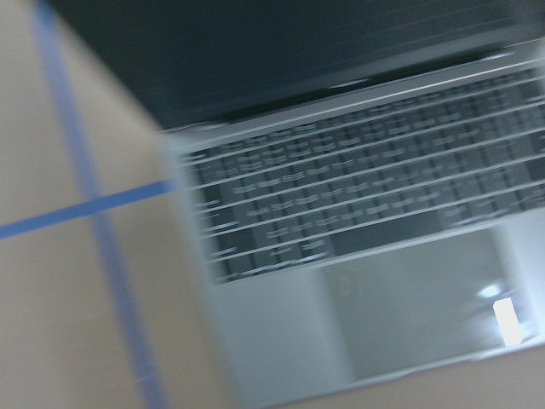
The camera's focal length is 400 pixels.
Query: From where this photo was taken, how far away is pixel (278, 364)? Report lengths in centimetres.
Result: 29.5 cm
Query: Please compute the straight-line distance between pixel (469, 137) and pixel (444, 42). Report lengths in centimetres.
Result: 7.2 cm
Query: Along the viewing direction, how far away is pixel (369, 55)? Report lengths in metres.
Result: 0.269 m
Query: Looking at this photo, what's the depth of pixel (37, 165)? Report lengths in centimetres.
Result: 31.3 cm
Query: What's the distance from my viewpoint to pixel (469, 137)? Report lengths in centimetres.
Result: 29.6 cm
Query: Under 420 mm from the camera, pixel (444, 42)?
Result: Yep
